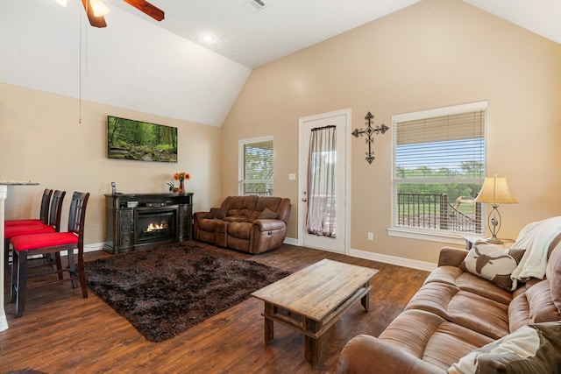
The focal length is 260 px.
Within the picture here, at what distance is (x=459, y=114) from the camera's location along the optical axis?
3318mm

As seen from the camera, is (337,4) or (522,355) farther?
(337,4)

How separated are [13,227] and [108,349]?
2.39 meters

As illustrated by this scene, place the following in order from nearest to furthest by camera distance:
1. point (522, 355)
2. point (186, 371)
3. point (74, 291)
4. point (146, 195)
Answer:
1. point (522, 355)
2. point (186, 371)
3. point (74, 291)
4. point (146, 195)

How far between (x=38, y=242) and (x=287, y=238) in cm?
365

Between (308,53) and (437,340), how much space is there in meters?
4.70

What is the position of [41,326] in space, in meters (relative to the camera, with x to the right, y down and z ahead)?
(-1.92, 1.12, 2.08)

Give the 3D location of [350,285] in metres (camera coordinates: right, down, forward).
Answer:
(0.54, 0.77, 2.02)

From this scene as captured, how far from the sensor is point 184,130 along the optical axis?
5.72 m

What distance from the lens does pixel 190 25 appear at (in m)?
3.99

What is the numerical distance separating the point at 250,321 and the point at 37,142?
4252 mm

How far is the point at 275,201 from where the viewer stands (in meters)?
4.98

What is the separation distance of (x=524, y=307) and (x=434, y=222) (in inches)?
88.1

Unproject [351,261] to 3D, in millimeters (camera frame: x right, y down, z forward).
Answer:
(1067, 1127, 3914)

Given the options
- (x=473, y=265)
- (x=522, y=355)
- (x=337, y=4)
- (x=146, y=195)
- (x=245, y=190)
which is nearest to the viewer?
(x=522, y=355)

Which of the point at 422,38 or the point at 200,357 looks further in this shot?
the point at 422,38

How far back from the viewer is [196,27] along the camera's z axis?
13.2 feet

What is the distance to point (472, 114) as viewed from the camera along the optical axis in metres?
3.24

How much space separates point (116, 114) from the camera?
472cm

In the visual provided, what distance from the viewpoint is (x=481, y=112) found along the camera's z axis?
3.18 metres

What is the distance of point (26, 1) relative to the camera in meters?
3.15

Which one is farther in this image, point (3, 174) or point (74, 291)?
point (3, 174)

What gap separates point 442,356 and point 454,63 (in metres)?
3.52
